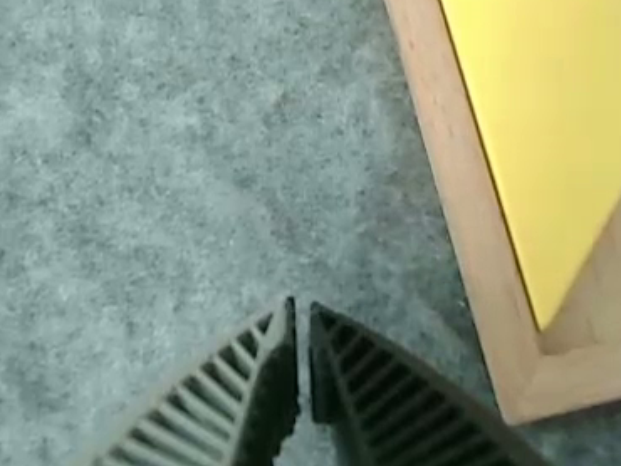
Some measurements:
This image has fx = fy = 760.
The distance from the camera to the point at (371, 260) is 14.0 cm.
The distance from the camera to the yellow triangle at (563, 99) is 13.4 cm.
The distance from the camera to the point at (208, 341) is 14.2 cm.
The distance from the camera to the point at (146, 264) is 14.8 cm.
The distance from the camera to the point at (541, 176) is 13.2 cm.
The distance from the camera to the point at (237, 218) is 14.7 cm.
